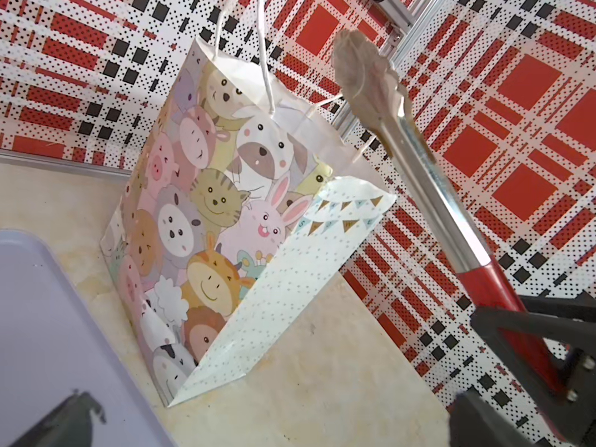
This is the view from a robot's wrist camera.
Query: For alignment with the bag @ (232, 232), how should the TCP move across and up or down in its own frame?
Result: The in-plane displacement from the gripper axis to the bag @ (232, 232) amounts to 0.029 meters left and 0.073 meters down.
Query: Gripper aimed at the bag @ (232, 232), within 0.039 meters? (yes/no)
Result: No.
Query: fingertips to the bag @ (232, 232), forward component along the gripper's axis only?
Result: Ignoring sideways offset, the bag @ (232, 232) is ahead of the fingertips along the gripper's pointing direction by 0.209 meters.
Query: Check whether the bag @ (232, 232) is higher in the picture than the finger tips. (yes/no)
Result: Yes.
